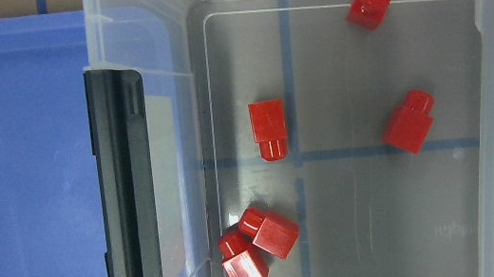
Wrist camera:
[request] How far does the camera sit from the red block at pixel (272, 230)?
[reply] approx. 0.420 m
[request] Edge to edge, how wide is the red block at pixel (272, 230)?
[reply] approx. 0.036 m
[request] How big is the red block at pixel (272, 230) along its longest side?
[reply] approx. 0.057 m
